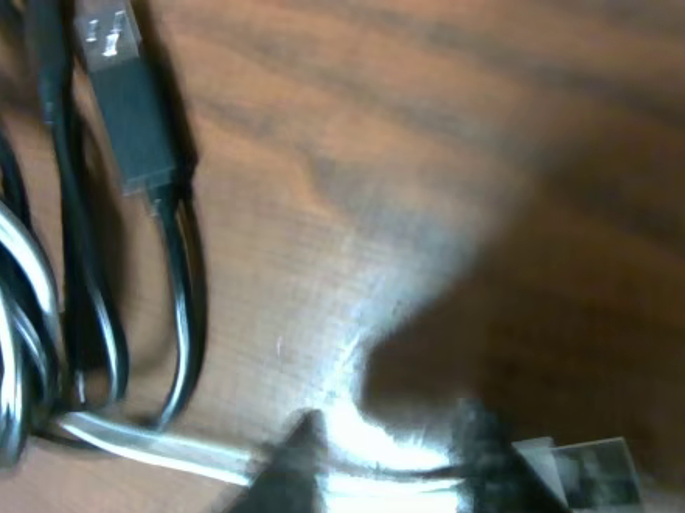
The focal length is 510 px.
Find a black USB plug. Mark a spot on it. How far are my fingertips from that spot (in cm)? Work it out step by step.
Where the fingertips would meet: pixel (379, 463), depth ≈ 9.5 cm
Black USB plug: pixel (131, 100), depth ≈ 11.0 cm
Ahead = object depth − fingertip depth = 11.0 − 9.5 = 1.5 cm
Right of the fingertips ≈ -5.5 cm
Down from the fingertips ≈ -7.4 cm
Total distance = √(ahead² + right² + down²) = √(1.5² + (-5.5)² + (-7.4)²) = 9.3 cm
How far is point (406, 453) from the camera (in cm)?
10.6
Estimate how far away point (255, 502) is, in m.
0.066
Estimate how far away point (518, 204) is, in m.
0.089
